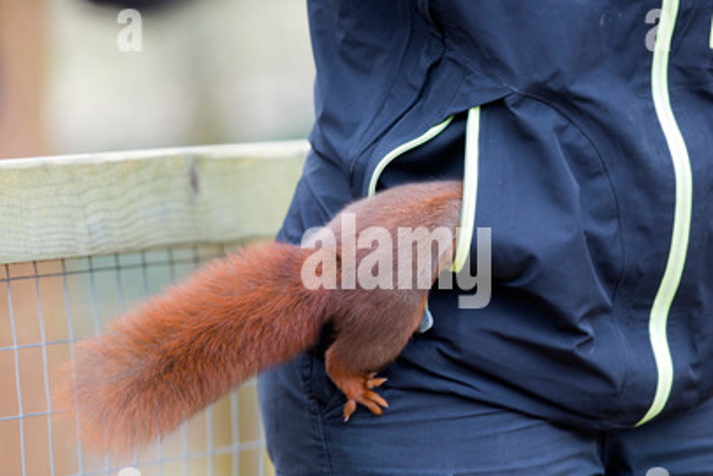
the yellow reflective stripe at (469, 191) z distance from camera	111.6 centimeters
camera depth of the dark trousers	116.0 centimeters
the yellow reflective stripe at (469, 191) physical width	1.0 centimeters
